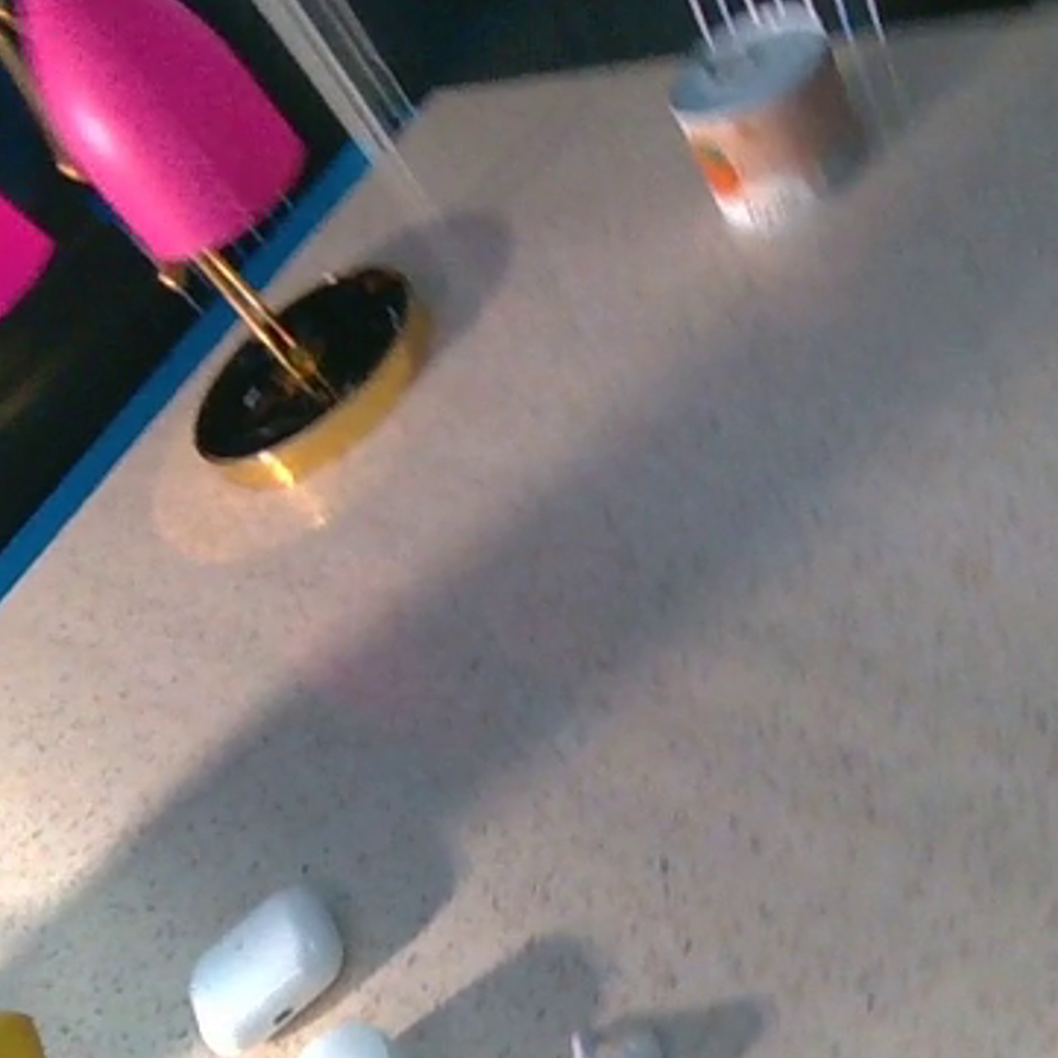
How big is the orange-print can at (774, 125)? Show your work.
True span ≈ 9.3 cm
Edges: (727, 30), (813, 203)
Span in the image = sqrt((813 - 727)^2 + (203 - 30)^2) = 193 px
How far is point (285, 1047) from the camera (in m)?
0.403
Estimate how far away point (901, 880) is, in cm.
33.0
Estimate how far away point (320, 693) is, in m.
0.506
